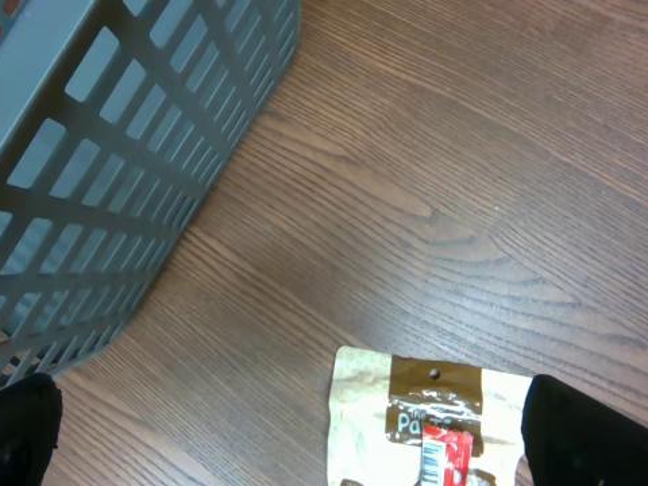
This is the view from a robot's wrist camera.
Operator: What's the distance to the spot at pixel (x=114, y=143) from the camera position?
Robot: 7.1 in
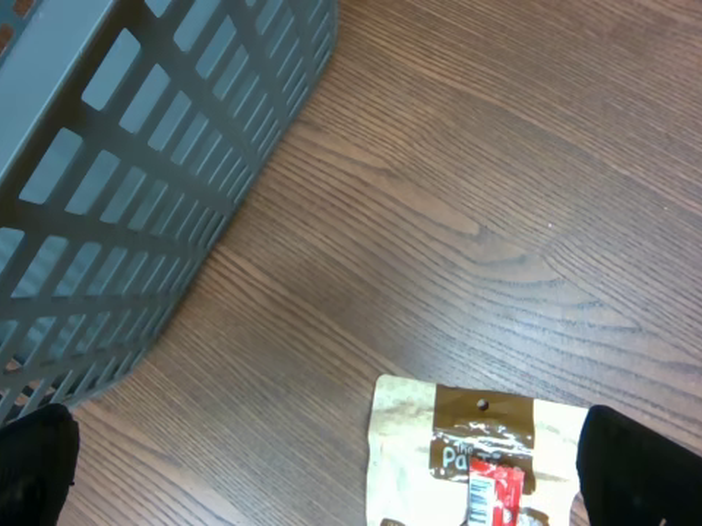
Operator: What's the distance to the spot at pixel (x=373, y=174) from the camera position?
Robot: 15.0 in
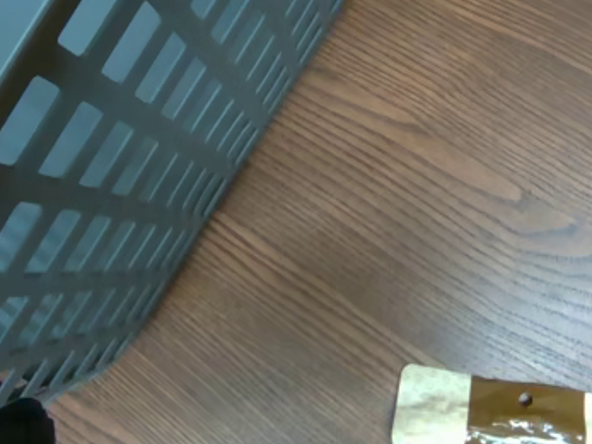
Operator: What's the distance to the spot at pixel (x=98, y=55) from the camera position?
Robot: 6.6 in
